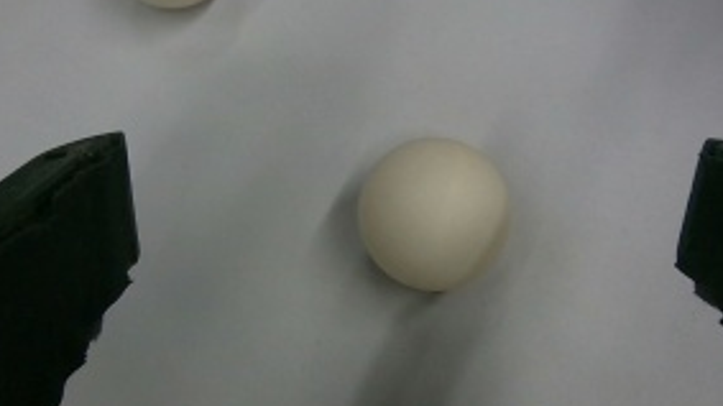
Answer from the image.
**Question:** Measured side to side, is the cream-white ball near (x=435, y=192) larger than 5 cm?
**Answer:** no

